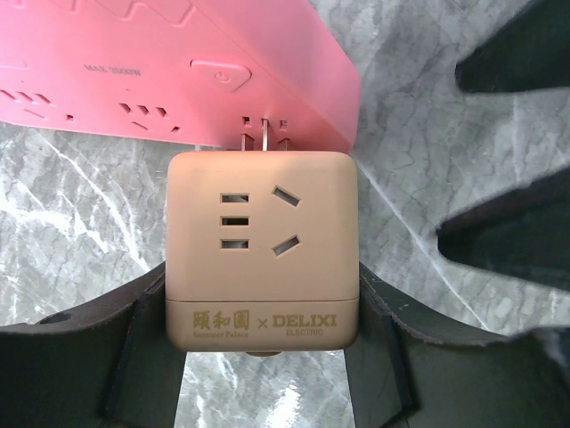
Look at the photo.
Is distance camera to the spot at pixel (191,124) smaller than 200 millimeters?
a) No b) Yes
b)
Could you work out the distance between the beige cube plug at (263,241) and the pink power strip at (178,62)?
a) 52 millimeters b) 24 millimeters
a)
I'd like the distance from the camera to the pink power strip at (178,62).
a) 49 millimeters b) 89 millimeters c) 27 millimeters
b)
